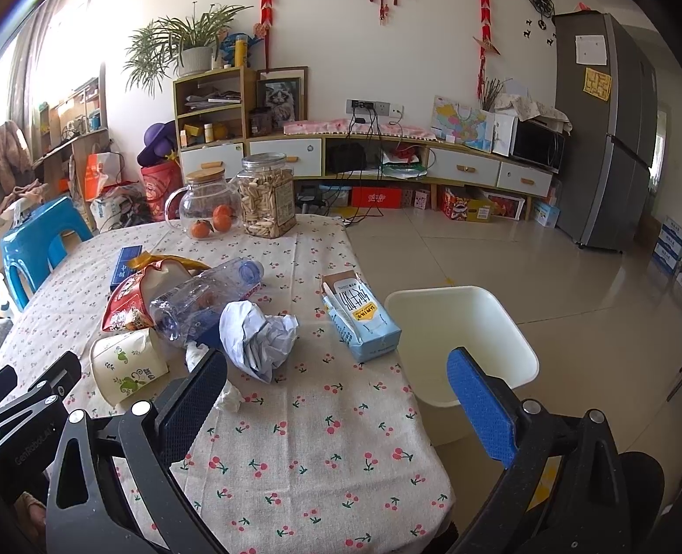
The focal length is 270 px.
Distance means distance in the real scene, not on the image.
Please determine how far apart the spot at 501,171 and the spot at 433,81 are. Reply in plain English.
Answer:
approx 2.2 ft
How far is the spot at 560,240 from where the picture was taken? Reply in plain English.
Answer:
Around 4.3 ft.
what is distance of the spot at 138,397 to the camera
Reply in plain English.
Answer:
Close to 0.7 ft.
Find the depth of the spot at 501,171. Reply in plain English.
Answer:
Maybe 4.3 ft.
